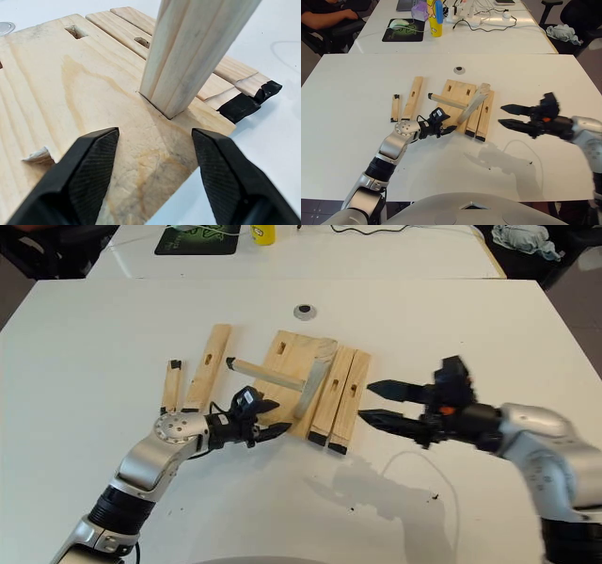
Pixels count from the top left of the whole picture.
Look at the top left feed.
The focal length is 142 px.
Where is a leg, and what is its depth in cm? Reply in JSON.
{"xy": [197, 46], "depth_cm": 6.7}
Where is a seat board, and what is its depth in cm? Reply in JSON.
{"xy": [70, 93], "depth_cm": 11.2}
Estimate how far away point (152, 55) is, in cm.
8.6
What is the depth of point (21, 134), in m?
0.09
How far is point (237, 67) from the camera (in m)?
0.15
